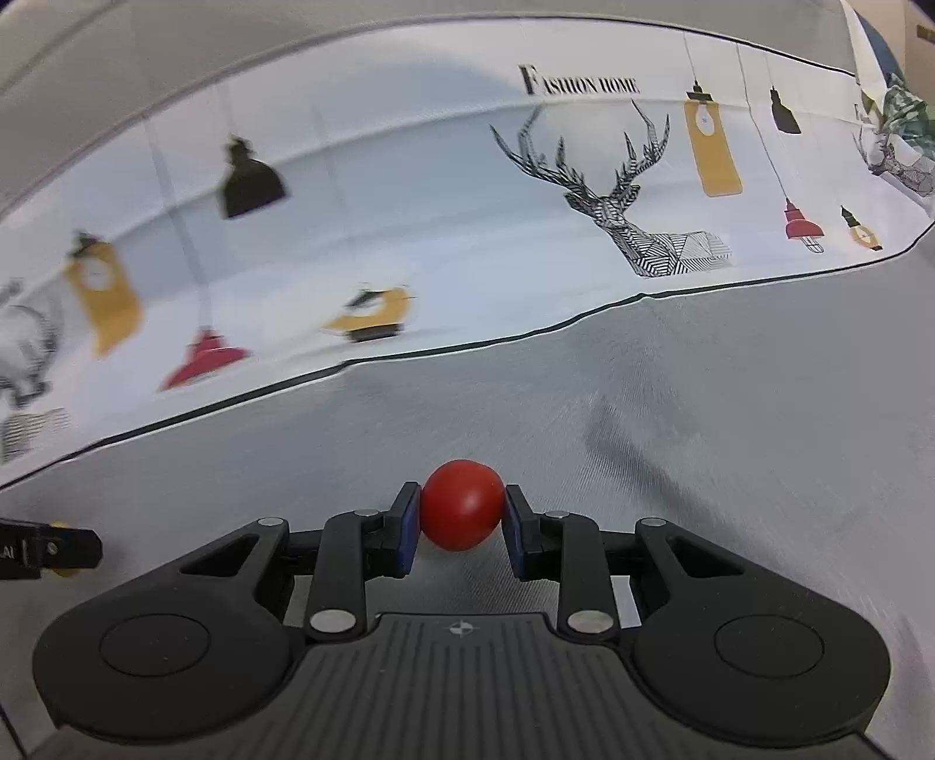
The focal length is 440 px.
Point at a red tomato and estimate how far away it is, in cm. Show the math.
Location: (462, 497)
Edges: (462, 459), (462, 550)
Size in pixels = 550 - 459 = 91 px
Actual size: about 2.9 cm
Distance = focal length * actual size / size in pixels = 440 * 2.9 / 91 = 14.0 cm
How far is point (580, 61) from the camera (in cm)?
29.4
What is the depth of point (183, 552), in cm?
18.5
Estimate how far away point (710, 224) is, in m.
0.36
